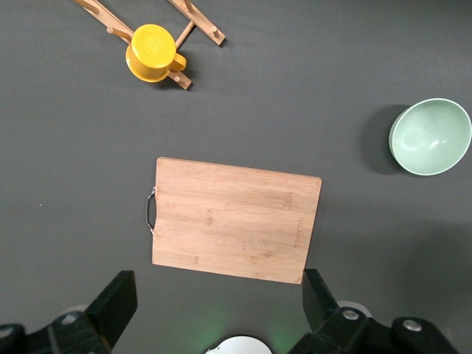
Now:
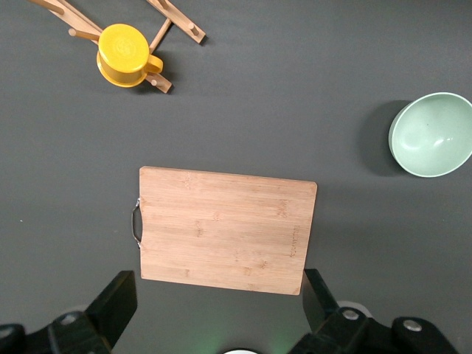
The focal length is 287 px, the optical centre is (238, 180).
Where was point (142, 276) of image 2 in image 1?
[153, 262]
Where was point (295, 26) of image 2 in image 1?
[307, 33]
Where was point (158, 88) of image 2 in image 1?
[179, 85]
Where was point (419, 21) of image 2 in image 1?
[419, 33]
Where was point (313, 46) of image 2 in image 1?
[322, 52]
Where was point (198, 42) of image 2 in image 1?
[217, 44]
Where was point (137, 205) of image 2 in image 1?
[152, 193]
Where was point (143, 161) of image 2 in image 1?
[160, 152]
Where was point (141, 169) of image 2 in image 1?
[158, 159]
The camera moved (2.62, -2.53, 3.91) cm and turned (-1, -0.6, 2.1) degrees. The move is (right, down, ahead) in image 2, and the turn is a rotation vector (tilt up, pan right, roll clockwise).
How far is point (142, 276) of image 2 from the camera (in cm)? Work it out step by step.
In image 1: (153, 262)
Lens distortion: small
Without the rotation = (153, 262) rotated by (1, 0.6, -2.1) degrees = (160, 259)
Parallax in x = 160 − 142 = 18 px
Pixels from centre = 160 − 238 = -78 px
Depth = (focal length × move right − pixels from centre × move ahead) ÷ parallax = (287 × 2.62 − (-78) × 3.91) ÷ 18 = (751.94 − (-304.98)) ÷ 18 = 1056.92 ÷ 18 = 58.7 cm
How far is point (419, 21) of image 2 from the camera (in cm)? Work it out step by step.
In image 1: (419, 33)
Lens distortion: small
Without the rotation = (419, 33) rotated by (1, 0.6, -2.1) degrees = (419, 19)
Parallax in y = 19 − 21 = -2 px, too small to triangulate
Depth ≈ 45.6 cm
